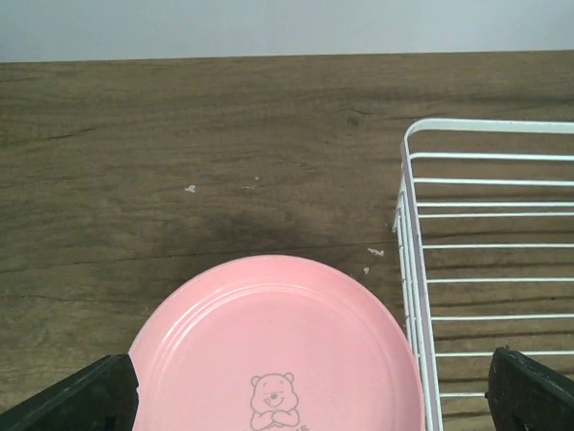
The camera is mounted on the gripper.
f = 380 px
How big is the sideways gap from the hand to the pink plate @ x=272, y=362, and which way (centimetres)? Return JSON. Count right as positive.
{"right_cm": -2.7}
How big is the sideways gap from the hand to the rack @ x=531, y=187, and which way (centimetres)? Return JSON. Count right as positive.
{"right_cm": 22.0}
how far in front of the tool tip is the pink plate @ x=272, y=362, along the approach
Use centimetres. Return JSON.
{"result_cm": 13.7}
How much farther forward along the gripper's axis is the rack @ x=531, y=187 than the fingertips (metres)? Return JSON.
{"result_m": 0.291}
